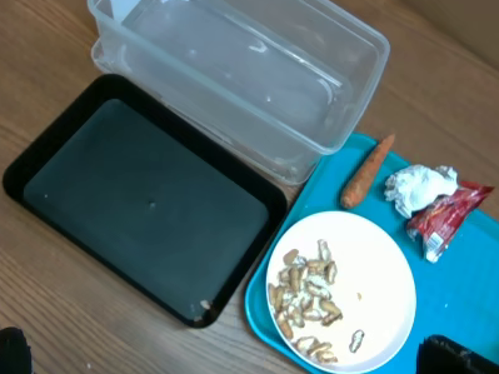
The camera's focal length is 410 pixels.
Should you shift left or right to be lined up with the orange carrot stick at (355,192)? I'm going with right.
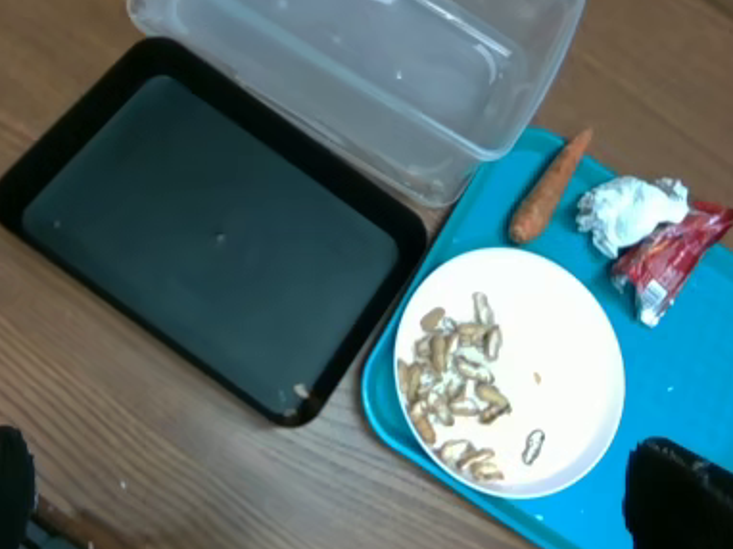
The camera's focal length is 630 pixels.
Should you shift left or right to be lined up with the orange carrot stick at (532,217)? I'm going with right.
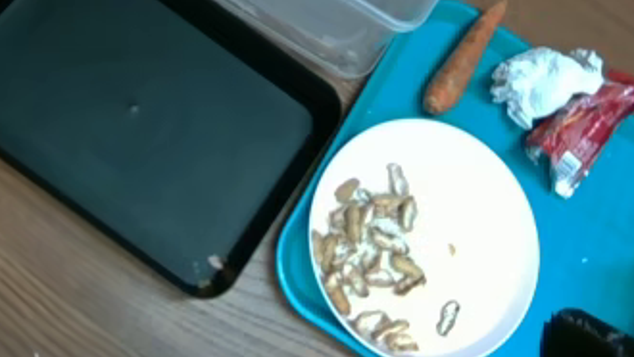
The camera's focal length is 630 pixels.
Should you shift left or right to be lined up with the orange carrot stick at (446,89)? I'm going with right.
